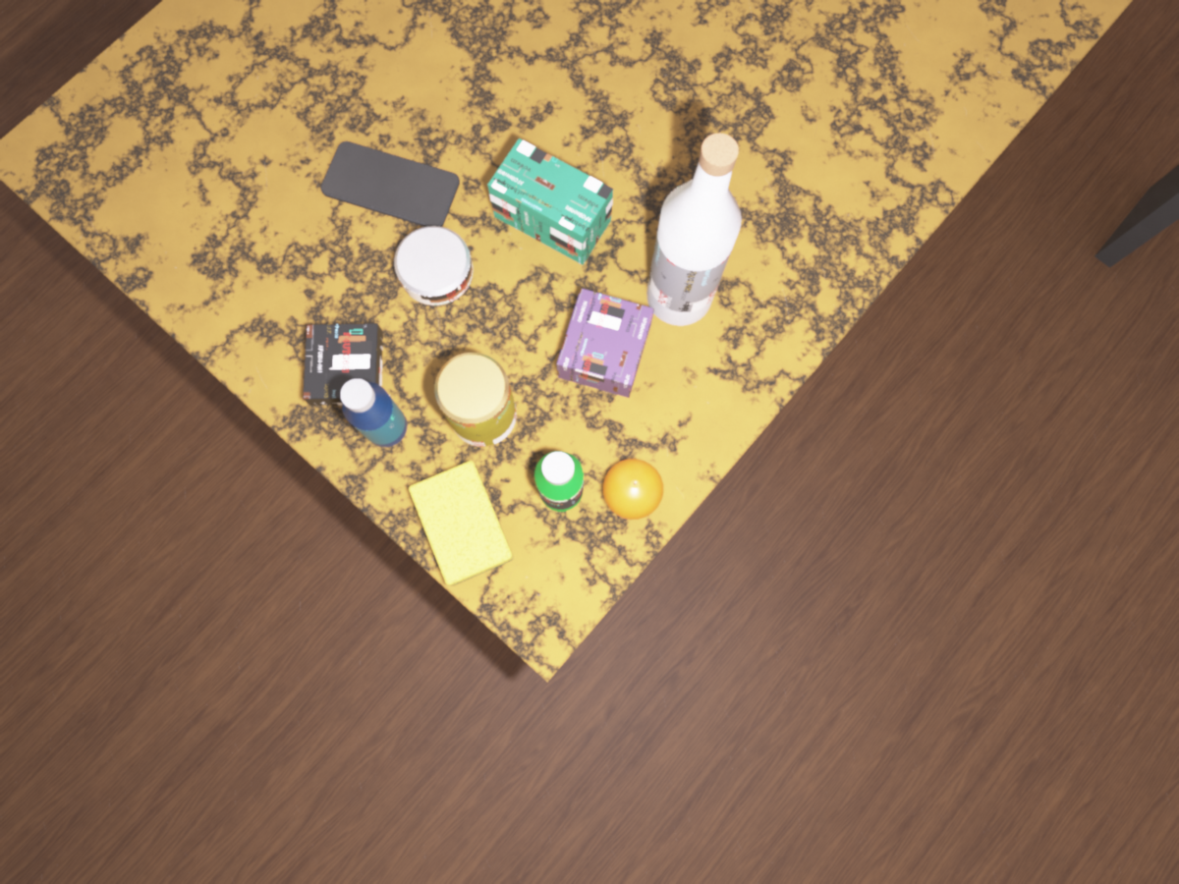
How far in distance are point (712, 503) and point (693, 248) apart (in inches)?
33.71

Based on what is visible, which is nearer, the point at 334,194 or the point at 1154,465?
the point at 334,194

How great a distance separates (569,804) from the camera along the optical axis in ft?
4.846

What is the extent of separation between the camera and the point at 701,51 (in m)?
1.070

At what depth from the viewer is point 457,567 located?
895mm

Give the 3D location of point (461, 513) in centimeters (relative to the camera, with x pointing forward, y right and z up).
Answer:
(90.8, -13.5, -7.5)

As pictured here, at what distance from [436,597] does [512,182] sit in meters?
0.853

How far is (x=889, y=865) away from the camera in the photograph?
146.0 cm

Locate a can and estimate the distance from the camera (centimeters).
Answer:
(433,265), 96.5 centimeters

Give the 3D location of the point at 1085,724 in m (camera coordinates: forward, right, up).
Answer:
(1.514, 0.869, -0.495)

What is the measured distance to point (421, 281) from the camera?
3.152 feet

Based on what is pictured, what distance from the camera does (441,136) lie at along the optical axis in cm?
104.1

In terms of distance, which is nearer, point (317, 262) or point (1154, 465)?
point (317, 262)

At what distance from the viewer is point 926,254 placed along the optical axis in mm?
1713

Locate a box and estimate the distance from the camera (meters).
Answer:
(340, 359), 0.946 meters

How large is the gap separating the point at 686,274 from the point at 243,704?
1145mm

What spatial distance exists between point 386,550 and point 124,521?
1.591 ft

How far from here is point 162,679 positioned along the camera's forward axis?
4.981 ft
